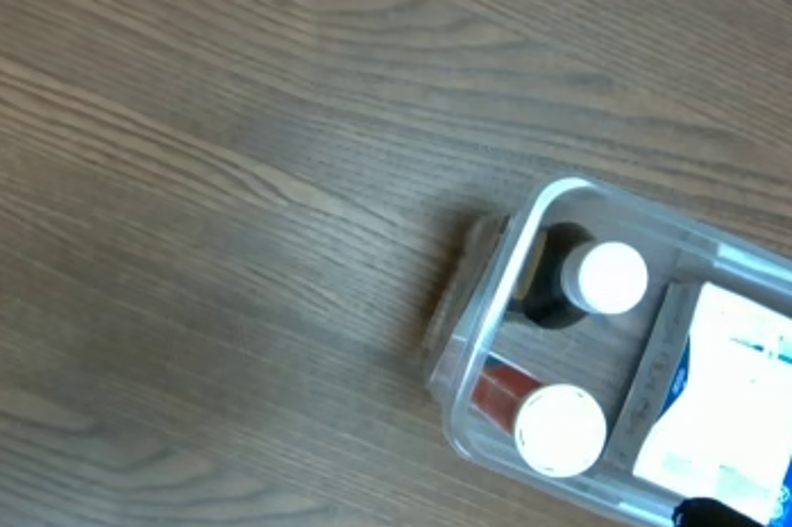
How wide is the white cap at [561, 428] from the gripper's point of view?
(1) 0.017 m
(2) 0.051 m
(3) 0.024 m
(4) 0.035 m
(4) 0.035 m

